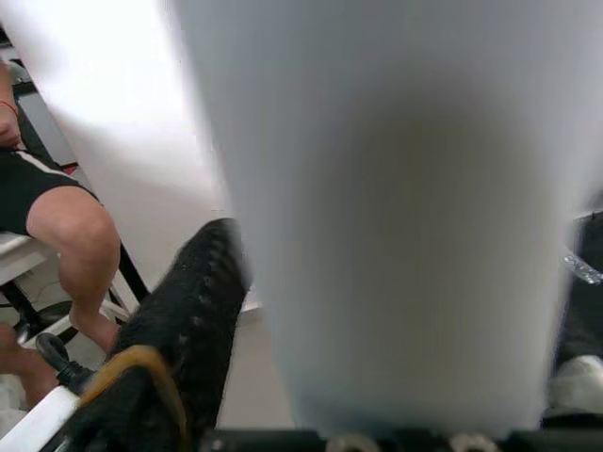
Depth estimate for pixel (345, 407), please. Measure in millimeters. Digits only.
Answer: 63
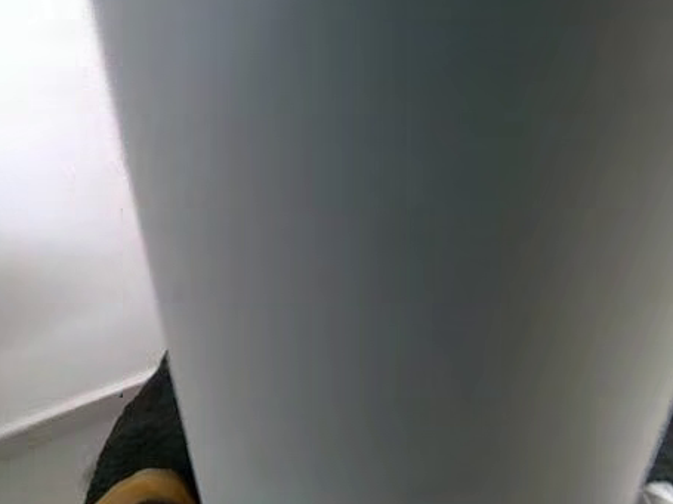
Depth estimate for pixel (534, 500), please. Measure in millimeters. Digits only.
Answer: 61
